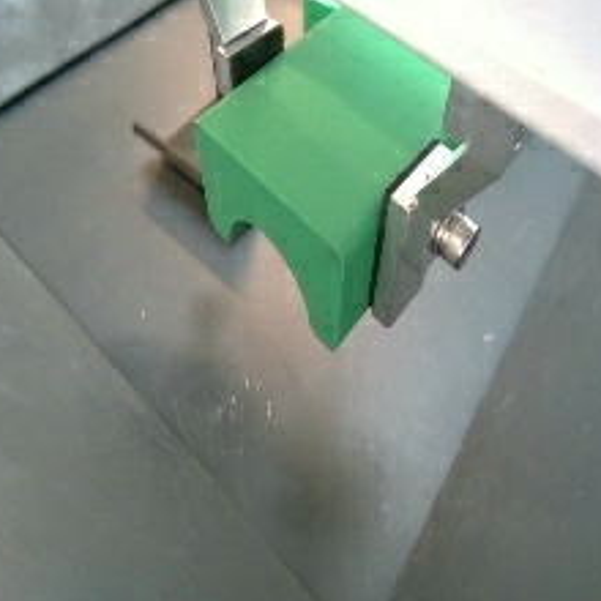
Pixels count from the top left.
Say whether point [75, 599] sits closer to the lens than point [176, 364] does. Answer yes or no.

yes

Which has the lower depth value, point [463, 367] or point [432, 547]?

point [432, 547]

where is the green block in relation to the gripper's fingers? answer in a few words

held between them

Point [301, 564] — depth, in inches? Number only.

9.4

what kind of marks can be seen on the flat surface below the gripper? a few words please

small pale specks and scuffs

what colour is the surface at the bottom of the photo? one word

grey

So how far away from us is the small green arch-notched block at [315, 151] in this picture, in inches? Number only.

4.7

